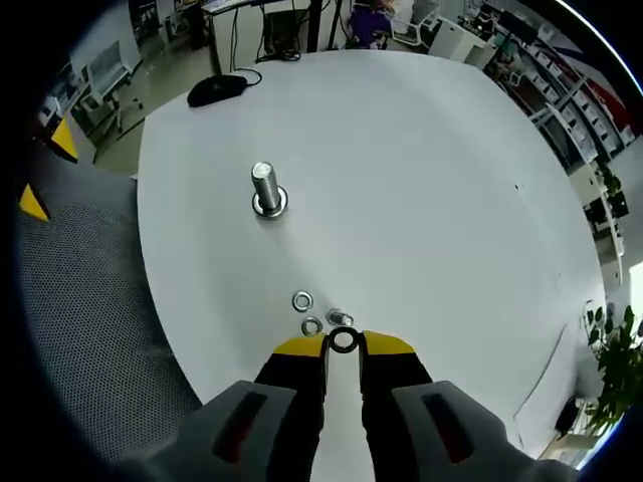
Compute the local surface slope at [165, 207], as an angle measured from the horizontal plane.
0°

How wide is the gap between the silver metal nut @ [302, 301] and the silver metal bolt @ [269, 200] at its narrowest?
7.2 centimetres

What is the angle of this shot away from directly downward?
18°

